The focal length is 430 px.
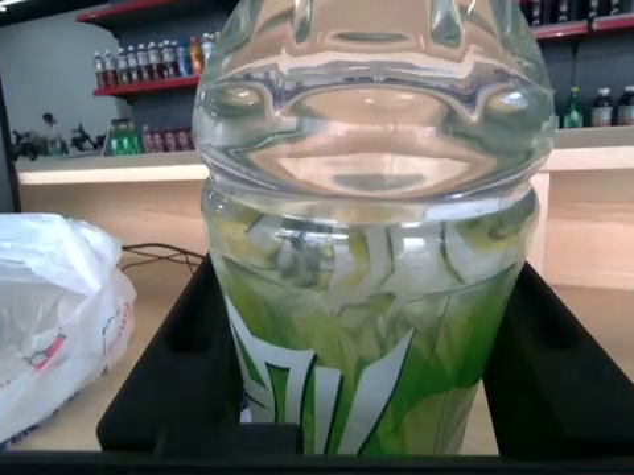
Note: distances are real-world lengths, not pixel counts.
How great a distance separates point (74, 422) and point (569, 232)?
1.759 ft

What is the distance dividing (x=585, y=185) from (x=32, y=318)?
66.4 centimetres

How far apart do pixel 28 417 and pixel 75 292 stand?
18.9 cm

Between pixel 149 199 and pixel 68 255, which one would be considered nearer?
pixel 68 255

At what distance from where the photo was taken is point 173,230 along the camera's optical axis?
729mm

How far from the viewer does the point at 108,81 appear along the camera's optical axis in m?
2.149

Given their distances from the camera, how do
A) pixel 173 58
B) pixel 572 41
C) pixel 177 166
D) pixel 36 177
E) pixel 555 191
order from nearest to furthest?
pixel 555 191 < pixel 177 166 < pixel 36 177 < pixel 572 41 < pixel 173 58

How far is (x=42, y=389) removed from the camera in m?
0.368

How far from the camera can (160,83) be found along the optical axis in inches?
81.92

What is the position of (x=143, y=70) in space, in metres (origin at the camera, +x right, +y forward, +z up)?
(-0.840, 2.109, 0.809)

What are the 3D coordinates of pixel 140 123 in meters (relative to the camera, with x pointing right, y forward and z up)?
(-0.939, 2.326, 0.609)

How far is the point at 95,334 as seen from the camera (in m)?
0.410

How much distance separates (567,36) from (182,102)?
5.655ft

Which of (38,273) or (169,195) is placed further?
(169,195)

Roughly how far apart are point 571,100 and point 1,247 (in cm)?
180.4

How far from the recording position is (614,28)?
4.960ft

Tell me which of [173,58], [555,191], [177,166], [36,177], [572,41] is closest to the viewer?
[555,191]

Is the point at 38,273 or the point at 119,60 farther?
the point at 119,60

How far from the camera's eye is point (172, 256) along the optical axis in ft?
2.360

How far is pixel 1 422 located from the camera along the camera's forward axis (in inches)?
13.64

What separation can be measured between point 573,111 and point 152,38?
190.1 cm

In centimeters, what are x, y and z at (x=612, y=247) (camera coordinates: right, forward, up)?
(32.5, 46.9, -1.1)

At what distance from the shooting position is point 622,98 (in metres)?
1.534
